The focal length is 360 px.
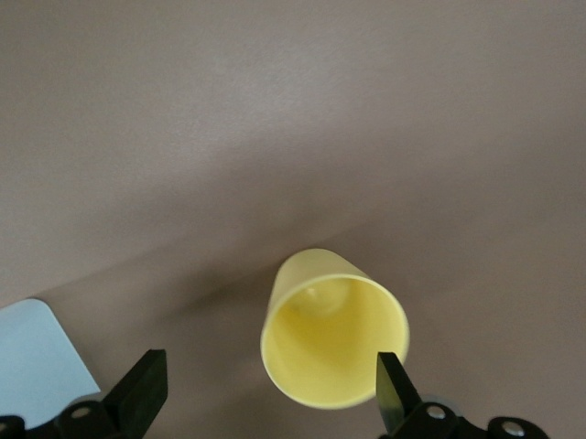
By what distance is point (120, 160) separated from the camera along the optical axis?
0.779 feet

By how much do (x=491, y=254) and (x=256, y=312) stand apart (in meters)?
0.190

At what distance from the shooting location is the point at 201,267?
10.22 inches

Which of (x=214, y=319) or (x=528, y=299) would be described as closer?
(x=214, y=319)

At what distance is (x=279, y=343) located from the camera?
21.8 cm

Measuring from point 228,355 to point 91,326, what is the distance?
0.341ft

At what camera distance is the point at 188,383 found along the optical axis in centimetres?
28.0

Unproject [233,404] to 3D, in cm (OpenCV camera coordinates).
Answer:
(-5.1, 14.9, 28.9)

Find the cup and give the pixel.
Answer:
(333, 340)

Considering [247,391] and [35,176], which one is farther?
[247,391]

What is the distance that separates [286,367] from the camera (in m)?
0.206

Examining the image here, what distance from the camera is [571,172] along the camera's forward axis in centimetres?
27.0

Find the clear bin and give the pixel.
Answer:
(37, 357)

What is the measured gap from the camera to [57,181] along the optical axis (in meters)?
0.237

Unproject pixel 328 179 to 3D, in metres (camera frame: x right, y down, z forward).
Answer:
(0.023, -0.031, 0.254)

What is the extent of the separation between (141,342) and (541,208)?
0.326 m

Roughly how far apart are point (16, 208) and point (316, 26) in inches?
9.23

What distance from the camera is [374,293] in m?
0.224

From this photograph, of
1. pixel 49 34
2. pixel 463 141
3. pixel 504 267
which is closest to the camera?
pixel 49 34
